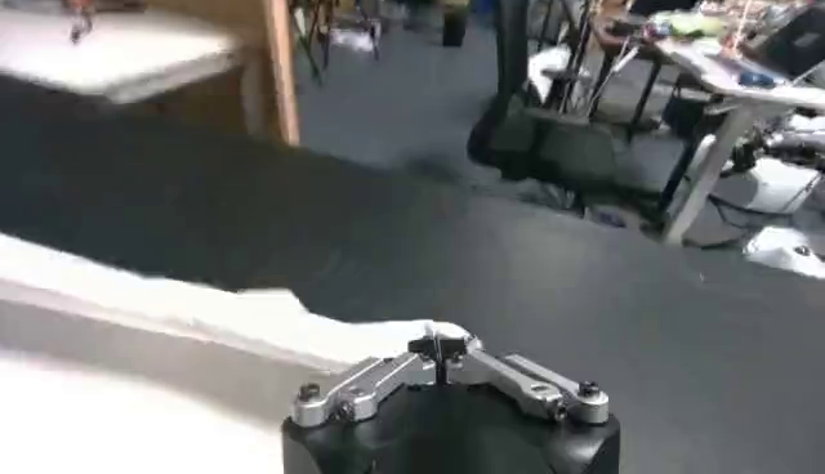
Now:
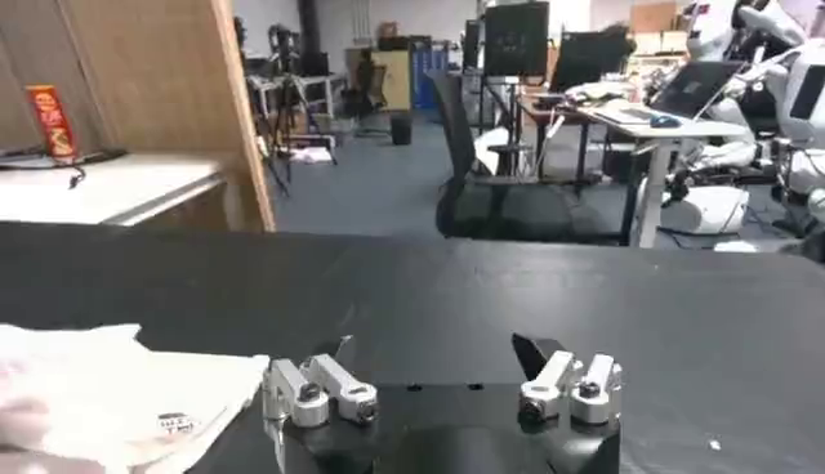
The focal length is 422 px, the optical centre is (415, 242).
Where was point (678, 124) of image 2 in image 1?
[772, 85]
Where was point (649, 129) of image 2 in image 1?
[734, 85]
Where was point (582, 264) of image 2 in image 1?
[609, 255]
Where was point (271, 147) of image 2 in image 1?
[311, 25]
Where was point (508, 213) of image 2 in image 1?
[548, 154]
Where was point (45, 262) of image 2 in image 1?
[19, 132]
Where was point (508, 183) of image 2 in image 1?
[554, 120]
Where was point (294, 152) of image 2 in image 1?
[335, 35]
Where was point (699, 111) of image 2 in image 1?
[803, 73]
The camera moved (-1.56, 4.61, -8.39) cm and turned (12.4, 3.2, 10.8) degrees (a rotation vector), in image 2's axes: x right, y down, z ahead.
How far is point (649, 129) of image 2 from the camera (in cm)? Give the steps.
Same point in image 1: (734, 85)
Lens distortion: small
With the camera's turn undone = (734, 85) rotated by (-12.4, -3.2, -10.8) degrees = (657, 138)
Parallax in y = 138 − 129 = 9 px, too small to triangulate
Depth by eye ≈ 139.2 cm
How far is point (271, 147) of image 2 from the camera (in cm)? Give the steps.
Same point in image 1: (311, 25)
Lens distortion: small
With the camera's turn undone = (311, 25) rotated by (-12.4, -3.2, -10.8) degrees = (266, 151)
Parallax in x = 266 − 271 = -5 px, too small to triangulate
Depth by eye ≈ 447.4 cm
